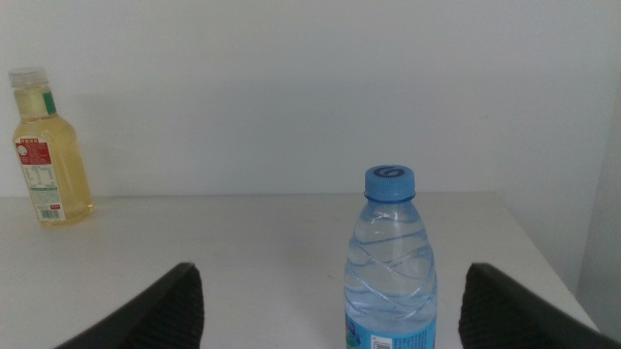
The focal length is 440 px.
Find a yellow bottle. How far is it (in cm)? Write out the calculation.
Location: (49, 149)
Opposite edges: (23, 70), (71, 223)
Size in pixels = sqrt((71 - 23)^2 + (223 - 70)^2) = 160 px
Real size: about 20.7 cm
Distance = focal length * real size / size in pixels = 440 * 20.7 / 160 = 56.9 cm
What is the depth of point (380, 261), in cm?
27.7
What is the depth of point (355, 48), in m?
0.588
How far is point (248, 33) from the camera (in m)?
0.590
